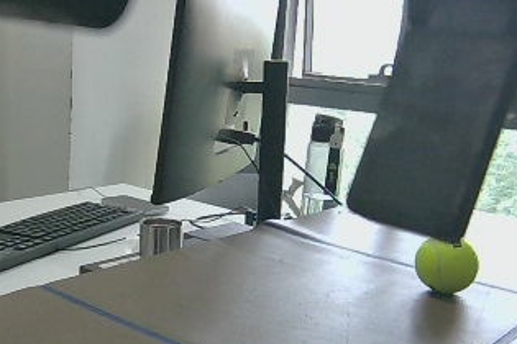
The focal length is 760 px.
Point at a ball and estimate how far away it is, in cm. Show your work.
Position in the image: (448, 266)
Edge pixels: (416, 267), (478, 267)
Size in the image = 478 − 416 = 62 px
Physical size ≈ 6.5 cm
Distance = focal length × physical size / size in the image = 760 × 6.5 / 62 = 79.7 cm
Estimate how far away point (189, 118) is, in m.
1.086
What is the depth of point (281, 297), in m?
0.813
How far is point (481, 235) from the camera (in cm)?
112.7
